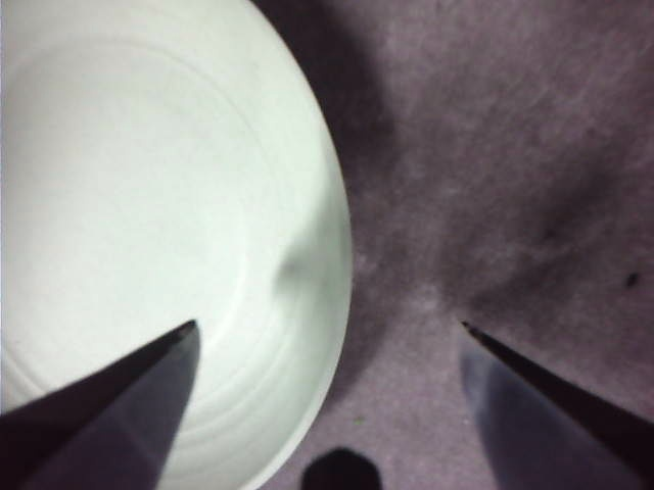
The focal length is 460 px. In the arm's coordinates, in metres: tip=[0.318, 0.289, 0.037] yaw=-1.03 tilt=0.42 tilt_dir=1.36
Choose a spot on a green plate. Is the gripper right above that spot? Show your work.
Green plate: pixel (337, 256)
Going straight down, the gripper lands at: (338, 329)
Offset right in the image ≈ -0.002 m
Offset up in the image ≈ 0.021 m
Image right, in the arm's axes = (cos(yaw), sin(yaw)) = (cos(-1.03), sin(-1.03)) = (0.515, -0.857)
Image up, in the arm's axes = (-sin(yaw), cos(yaw)) = (0.857, 0.515)
Move = offset right × image right + offset up × image up = -0.002 × (0.515, -0.857) + 0.021 × (0.857, 0.515) = (0.017, 0.013) m
Goal = tip + move = (0.318, 0.289) + (0.017, 0.013) = (0.335, 0.302) m
Length of the move = √(0.017² + 0.013²) = 0.021 m
Lined up (within 0.02 m)? 0.021 ≥ 0.02, so no
